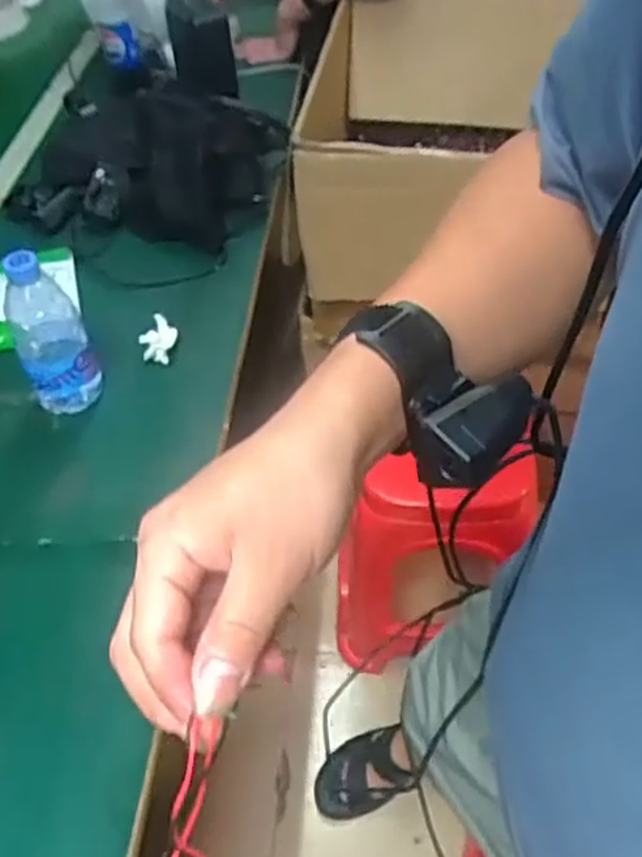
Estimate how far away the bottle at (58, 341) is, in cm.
85.4
